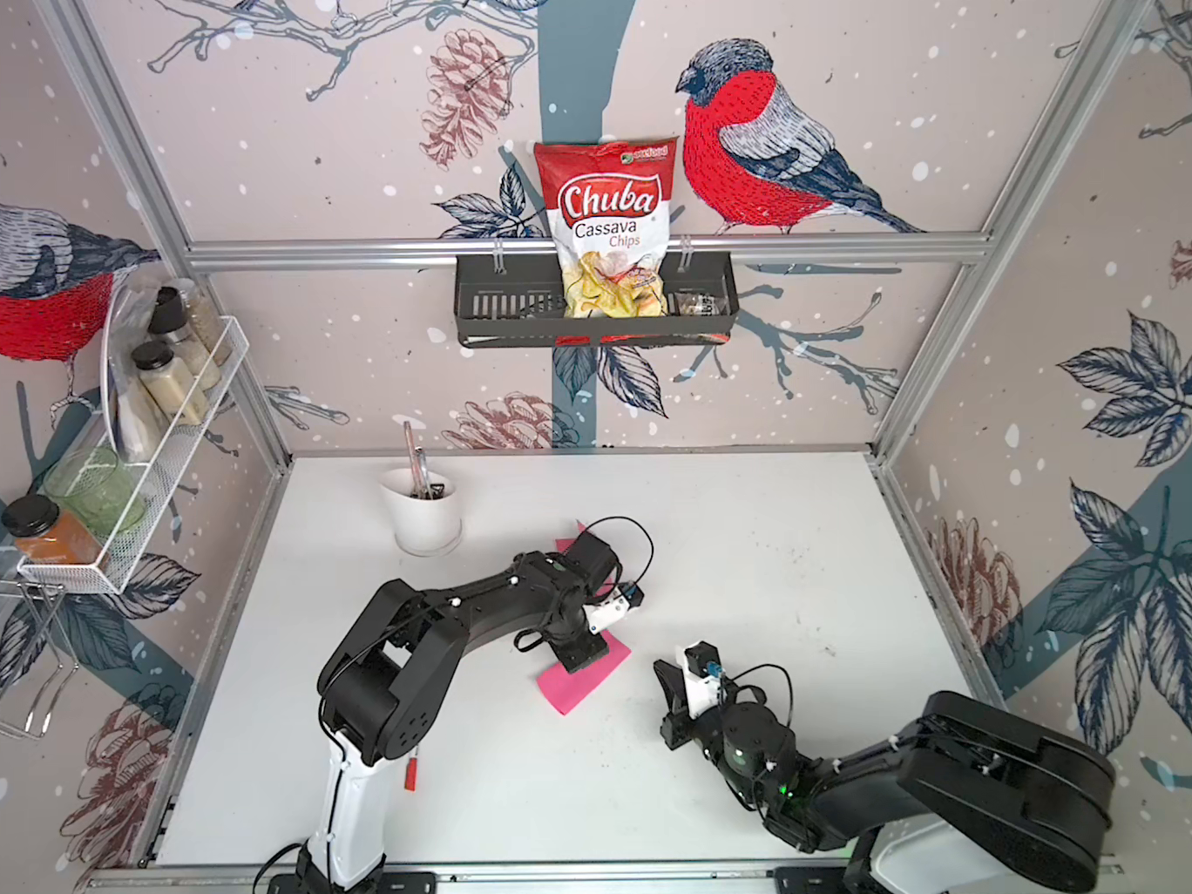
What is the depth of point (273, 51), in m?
0.771
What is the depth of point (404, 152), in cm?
87.1
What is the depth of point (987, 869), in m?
0.520
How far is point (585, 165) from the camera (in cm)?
79.7
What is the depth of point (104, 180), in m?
0.821
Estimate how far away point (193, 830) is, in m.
0.829
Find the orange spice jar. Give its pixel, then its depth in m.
(42, 533), 0.604 m
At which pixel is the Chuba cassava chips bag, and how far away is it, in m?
(608, 200), 0.812 m
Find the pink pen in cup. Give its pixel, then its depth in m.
(416, 463), 1.058 m
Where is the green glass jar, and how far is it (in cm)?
(92, 482), 72.1 cm
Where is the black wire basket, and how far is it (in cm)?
(497, 295), 96.4 cm
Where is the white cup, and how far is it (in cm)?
(423, 525), 101.5 cm
